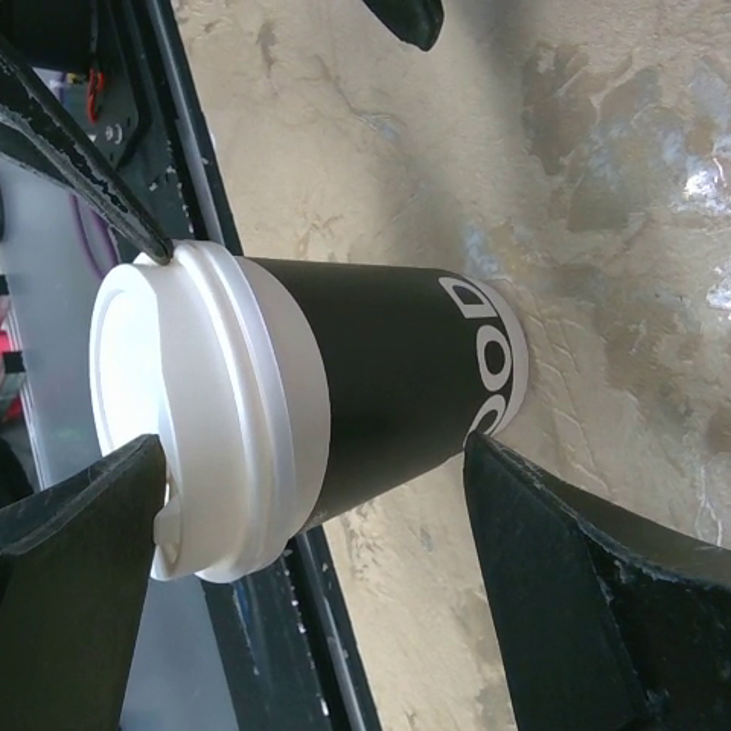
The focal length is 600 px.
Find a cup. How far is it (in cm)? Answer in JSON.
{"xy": [299, 387], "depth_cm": 13.1}
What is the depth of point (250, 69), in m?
0.298
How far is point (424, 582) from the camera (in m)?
0.250
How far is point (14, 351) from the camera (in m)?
0.783
